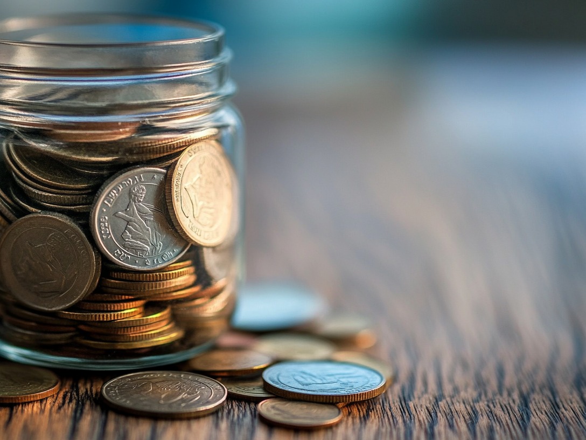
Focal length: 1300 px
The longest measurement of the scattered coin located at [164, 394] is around 0.023 m.
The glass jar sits 0.245 m from the camera.
